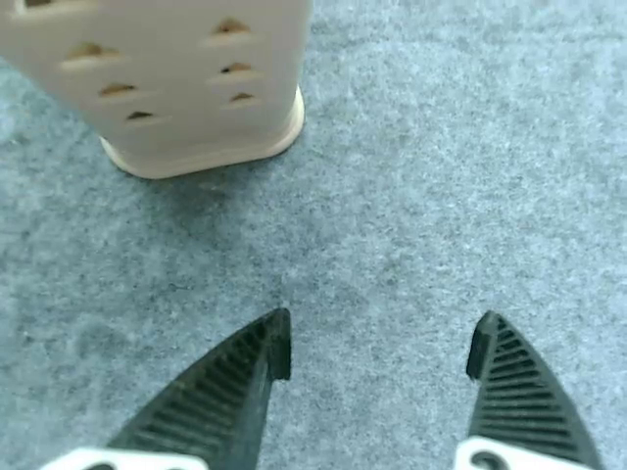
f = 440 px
Looking at this photo, what's the depth of point (x=79, y=396)? (Unit: millimeters) Answer in a sentence.
The camera is separated from point (x=79, y=396) by 149 mm.

I want to know how far point (x=86, y=352) is from the camera. (Unit: millimeters) Answer in a sentence.
Point (x=86, y=352) is at a depth of 150 mm.

I want to know how far point (x=520, y=279) is from the camera. (Unit: millimeters) Answer in a sentence.
From the viewpoint of this photo, point (x=520, y=279) is 171 mm away.

Say the depth of point (x=300, y=331). (Unit: millimeters) Answer in a sentence.
Point (x=300, y=331) lies at roughly 160 mm from the camera.

What distance separates point (x=387, y=341) from the camera? (Unit: millimeters) Answer in a sentence.
Point (x=387, y=341) appears at a camera distance of 163 mm.

